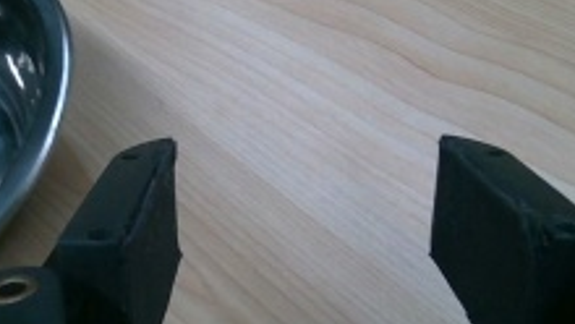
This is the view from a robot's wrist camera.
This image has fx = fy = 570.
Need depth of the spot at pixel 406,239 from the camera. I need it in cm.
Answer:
Estimated at 17 cm.
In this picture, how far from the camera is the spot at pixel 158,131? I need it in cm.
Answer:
About 19 cm from the camera.
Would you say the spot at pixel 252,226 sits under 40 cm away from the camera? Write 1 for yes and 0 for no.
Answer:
1
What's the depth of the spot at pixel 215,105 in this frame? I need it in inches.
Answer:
The spot at pixel 215,105 sits about 8 in away.
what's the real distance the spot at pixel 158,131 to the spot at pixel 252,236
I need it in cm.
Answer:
I get 5 cm.
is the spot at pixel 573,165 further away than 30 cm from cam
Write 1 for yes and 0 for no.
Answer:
0
